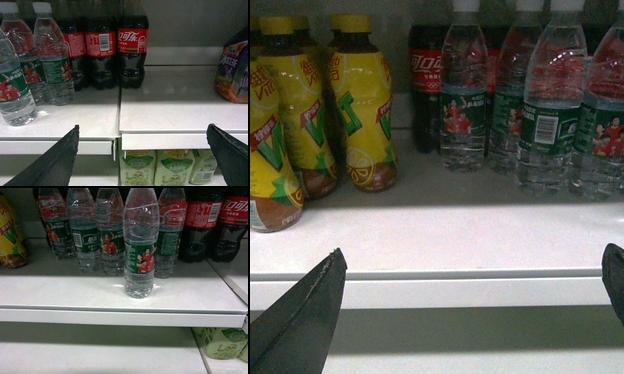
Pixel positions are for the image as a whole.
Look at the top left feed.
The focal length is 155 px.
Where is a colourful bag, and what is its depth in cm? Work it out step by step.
Pixel: (232, 74)
Edge pixels: (230, 38), (230, 102)
Size in the image = 102 - 38 = 64 px
True size ≈ 15.6 cm
Depth = focal length × true size / size in the image = 155 × 15.6 / 64 = 37.8 cm
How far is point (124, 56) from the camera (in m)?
0.40
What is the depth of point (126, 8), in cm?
38.5
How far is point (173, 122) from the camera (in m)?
0.32
